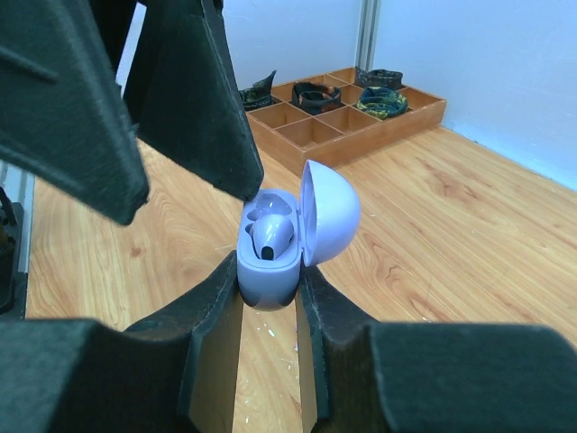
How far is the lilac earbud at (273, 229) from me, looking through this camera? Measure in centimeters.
About 11.0 cm.
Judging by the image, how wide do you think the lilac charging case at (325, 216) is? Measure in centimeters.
My estimate is 4.7 cm.
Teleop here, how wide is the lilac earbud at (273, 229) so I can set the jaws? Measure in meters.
Probably around 0.014 m.
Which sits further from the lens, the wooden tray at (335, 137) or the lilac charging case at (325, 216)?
The wooden tray is more distant.
